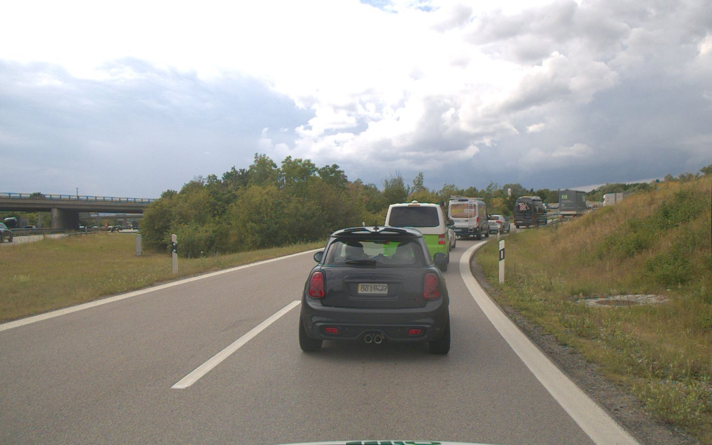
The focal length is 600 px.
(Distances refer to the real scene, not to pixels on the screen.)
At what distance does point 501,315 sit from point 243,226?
113ft

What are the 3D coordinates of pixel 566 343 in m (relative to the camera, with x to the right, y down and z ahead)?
(2.64, 1.52, 7.69)

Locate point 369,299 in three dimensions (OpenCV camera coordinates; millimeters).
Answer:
(80, 826, 6474)

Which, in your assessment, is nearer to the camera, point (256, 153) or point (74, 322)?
point (74, 322)

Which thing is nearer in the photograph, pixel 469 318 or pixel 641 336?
pixel 641 336

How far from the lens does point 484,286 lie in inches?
565

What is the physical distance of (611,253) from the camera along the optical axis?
1850cm

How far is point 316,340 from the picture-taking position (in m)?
6.59

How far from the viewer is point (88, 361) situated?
6.47m

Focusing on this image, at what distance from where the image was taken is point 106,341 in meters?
7.51

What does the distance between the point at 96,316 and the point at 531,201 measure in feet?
167

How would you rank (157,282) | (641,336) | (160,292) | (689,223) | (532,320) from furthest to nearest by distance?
1. (689,223)
2. (157,282)
3. (160,292)
4. (532,320)
5. (641,336)

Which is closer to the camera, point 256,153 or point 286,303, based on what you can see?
point 286,303

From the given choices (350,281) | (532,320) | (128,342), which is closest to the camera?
(350,281)

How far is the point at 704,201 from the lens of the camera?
728 inches

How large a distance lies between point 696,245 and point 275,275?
10.5 metres

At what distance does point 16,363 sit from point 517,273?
12911mm

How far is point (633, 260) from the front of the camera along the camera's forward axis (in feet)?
54.1

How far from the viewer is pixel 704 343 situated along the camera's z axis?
7972mm

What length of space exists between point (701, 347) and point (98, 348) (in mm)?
7519

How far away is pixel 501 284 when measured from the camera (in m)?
14.0

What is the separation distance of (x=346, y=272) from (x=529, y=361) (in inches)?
86.5

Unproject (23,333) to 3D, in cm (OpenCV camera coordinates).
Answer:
(-444, 144, 788)
